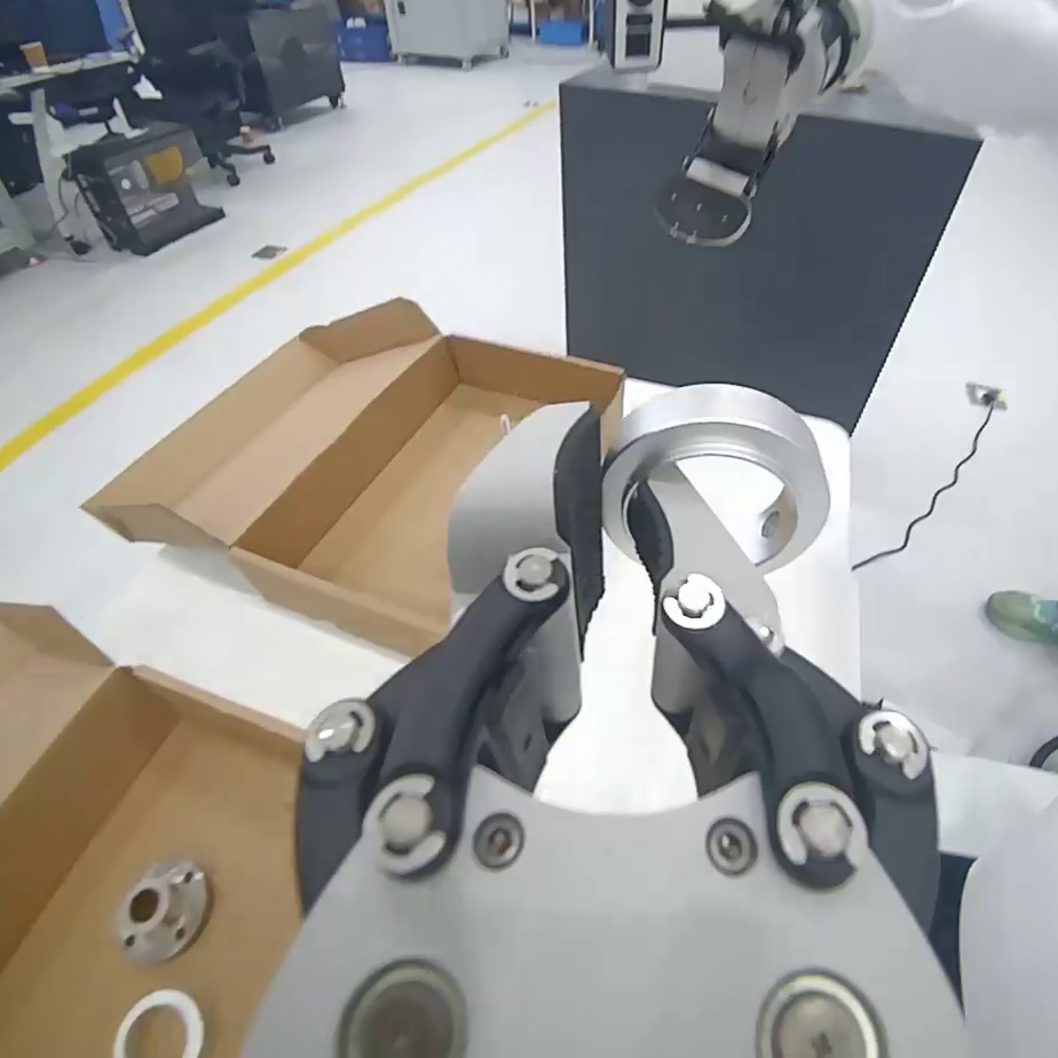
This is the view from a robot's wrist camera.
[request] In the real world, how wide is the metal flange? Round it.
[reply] 2 in
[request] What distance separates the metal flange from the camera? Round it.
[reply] 11 in
